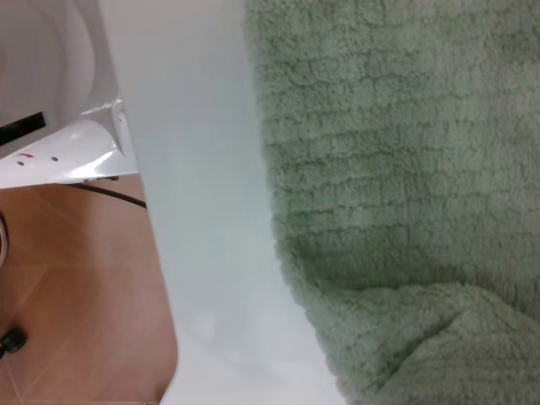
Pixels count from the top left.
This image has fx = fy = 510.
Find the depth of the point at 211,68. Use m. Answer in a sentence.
The depth is 0.187 m.
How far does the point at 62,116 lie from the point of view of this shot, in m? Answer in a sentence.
I'd estimate 0.594 m.
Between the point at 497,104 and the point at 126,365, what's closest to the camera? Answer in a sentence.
The point at 497,104 is nearer the lens.
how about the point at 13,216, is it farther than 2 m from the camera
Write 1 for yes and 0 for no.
0
